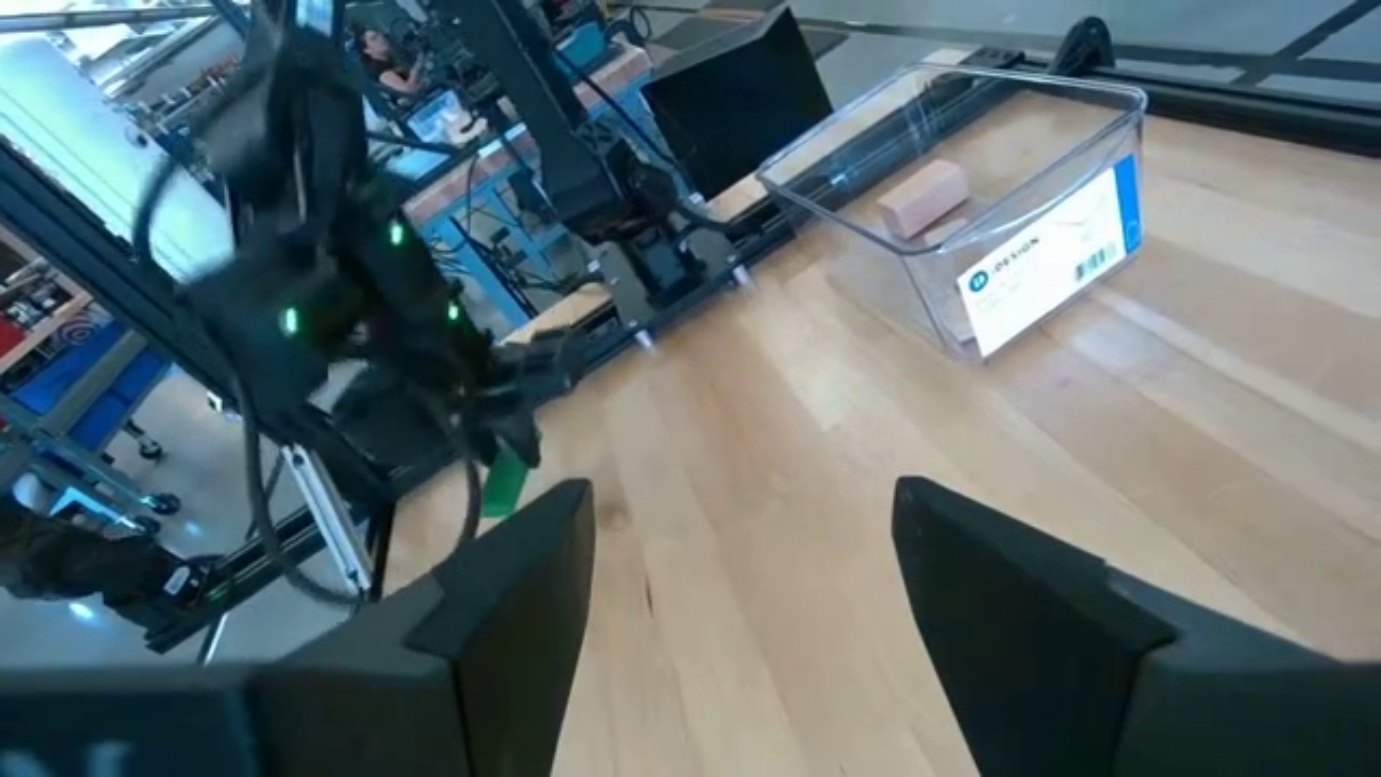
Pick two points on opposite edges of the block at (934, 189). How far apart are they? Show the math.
Physical size ≈ 7.0 cm
Edges: (885, 225), (963, 170)
Size in pixels = √((963 - 885)² + (225 - 170)²) = 95 px
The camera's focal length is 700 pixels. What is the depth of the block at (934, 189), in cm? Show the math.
Depth = focal length · physical size / size in pixels = 700 · 7.0 / 95 = 51.6 cm
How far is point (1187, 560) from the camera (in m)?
0.284
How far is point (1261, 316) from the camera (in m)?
0.346
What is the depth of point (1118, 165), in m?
0.363
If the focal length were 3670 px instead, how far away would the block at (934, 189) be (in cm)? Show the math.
Depth = focal length · physical size / size in pixels = 3670 · 7.0 / 95 = 270.4 cm
